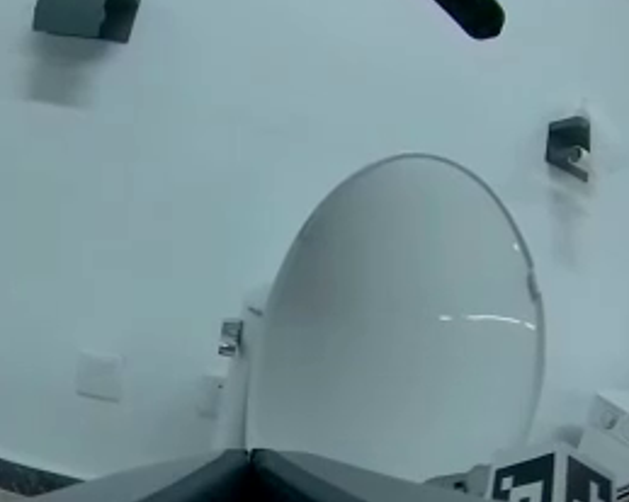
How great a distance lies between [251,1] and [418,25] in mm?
383

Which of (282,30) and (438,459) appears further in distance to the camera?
(282,30)

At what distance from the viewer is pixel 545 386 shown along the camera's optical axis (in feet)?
3.14

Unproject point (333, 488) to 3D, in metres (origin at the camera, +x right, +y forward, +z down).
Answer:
(0.006, 0.080, 0.058)

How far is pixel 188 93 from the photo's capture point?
0.67m

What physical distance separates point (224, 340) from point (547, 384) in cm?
99.1

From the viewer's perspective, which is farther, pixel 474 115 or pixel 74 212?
pixel 474 115

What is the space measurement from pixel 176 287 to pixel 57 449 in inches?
18.97

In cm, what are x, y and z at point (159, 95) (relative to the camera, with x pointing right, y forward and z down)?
(-29.7, 65.4, -31.3)

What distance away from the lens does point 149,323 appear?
66.9cm

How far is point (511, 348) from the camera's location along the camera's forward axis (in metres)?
0.45

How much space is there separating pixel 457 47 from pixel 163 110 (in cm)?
68.9

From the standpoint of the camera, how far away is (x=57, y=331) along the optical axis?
24.44 inches

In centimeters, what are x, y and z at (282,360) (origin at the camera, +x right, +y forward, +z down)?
(-3.2, 38.3, 11.8)

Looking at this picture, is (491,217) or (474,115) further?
(474,115)

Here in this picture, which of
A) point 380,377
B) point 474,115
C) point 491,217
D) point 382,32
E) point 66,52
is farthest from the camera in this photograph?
point 474,115

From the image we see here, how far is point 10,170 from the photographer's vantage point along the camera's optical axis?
58.3cm

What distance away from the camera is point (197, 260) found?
2.259ft

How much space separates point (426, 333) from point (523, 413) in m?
0.18

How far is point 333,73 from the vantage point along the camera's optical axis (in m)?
0.74

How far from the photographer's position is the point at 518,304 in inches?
17.93

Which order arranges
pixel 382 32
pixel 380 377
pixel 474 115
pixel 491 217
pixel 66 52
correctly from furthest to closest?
pixel 474 115
pixel 382 32
pixel 66 52
pixel 491 217
pixel 380 377

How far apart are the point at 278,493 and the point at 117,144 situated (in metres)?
0.72
